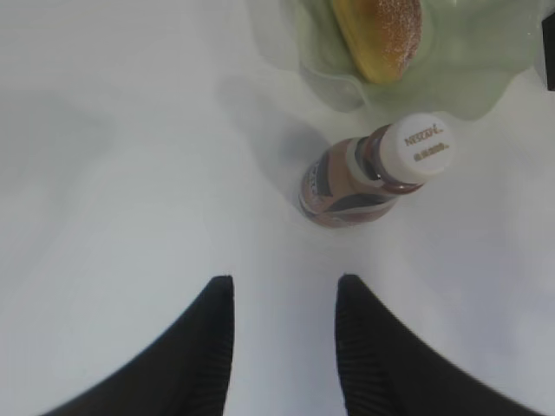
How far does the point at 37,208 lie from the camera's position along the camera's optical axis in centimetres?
32.3

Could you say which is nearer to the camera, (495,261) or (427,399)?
(427,399)

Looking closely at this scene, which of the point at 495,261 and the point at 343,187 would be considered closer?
the point at 343,187

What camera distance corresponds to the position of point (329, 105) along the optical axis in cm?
37.6

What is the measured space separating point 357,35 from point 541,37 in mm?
221

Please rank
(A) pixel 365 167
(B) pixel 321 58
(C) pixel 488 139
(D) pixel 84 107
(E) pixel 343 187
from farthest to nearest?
1. (C) pixel 488 139
2. (B) pixel 321 58
3. (D) pixel 84 107
4. (E) pixel 343 187
5. (A) pixel 365 167

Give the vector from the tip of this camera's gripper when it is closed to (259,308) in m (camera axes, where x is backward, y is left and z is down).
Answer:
(-0.218, 0.017, 0.060)

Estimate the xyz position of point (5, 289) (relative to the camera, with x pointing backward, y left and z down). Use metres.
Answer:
(-0.311, 0.197, 0.070)

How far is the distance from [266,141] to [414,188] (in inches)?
6.57

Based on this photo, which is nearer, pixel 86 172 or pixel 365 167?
pixel 365 167

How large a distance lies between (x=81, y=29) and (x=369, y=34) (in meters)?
0.231

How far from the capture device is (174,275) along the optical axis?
33.2 centimetres

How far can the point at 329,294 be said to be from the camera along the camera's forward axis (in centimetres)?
35.0

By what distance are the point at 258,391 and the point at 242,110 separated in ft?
0.739

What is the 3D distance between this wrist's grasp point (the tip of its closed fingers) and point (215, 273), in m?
0.225

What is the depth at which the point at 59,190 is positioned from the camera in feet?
1.076

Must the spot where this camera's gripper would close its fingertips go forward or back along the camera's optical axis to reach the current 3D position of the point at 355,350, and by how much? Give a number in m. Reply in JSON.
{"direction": "back", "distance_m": 0.026}

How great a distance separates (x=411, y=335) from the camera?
0.087m

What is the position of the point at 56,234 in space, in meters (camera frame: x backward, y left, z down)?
(-0.323, 0.166, 0.031)

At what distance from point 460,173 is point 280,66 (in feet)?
0.617

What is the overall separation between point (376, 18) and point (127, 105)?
206 mm

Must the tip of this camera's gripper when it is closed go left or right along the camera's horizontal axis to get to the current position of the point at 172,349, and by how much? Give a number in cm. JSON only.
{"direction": "left", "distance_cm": 2.2}

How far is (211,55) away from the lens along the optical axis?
1.197ft

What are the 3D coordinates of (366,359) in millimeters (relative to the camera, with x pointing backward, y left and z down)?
(-86, -18, 33)

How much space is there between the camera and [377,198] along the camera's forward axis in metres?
0.247

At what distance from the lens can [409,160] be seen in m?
0.198

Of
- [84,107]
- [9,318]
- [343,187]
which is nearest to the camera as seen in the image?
[343,187]
